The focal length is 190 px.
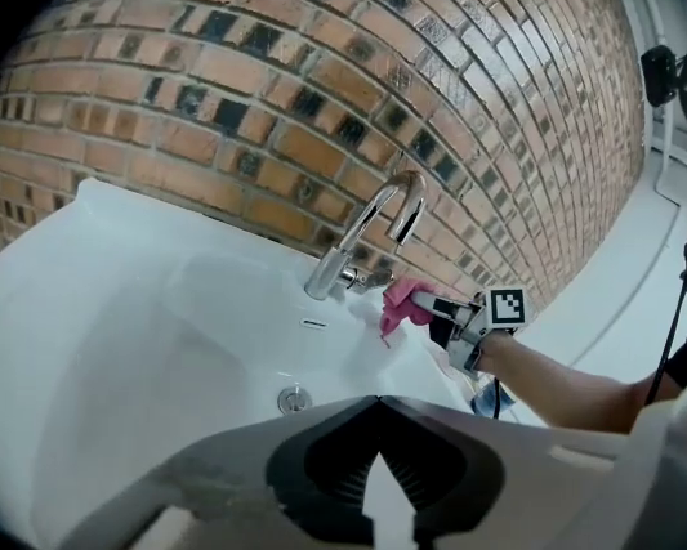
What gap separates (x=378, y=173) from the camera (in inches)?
12.95

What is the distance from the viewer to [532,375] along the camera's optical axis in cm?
16.8

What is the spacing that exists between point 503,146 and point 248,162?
0.50 metres

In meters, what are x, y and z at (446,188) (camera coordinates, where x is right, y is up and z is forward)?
(0.207, 0.184, 0.355)

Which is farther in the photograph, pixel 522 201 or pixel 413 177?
pixel 522 201

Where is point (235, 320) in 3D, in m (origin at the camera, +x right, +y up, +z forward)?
(-0.174, -0.068, 0.290)

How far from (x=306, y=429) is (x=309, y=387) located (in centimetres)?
30.4

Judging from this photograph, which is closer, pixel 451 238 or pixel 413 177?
pixel 413 177

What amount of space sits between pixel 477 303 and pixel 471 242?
0.26m

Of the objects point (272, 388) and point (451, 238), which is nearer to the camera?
point (272, 388)

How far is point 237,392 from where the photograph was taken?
10.32 inches

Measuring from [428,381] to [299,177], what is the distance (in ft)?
1.63

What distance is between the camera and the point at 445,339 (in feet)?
1.01

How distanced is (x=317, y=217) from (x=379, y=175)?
0.443 ft

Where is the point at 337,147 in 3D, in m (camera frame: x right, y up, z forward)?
(-0.015, 0.209, 0.294)

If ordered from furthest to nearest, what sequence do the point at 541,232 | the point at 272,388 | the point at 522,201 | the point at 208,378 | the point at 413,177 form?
the point at 541,232 → the point at 522,201 → the point at 272,388 → the point at 208,378 → the point at 413,177

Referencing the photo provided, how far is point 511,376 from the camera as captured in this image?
7.71 inches

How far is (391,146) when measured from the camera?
30.2cm

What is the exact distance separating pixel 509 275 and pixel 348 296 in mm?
591

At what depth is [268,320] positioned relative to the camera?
31.6 centimetres

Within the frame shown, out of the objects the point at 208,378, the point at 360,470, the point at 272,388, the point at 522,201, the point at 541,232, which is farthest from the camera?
the point at 541,232

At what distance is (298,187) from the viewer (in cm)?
32.2

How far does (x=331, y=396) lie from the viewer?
332mm
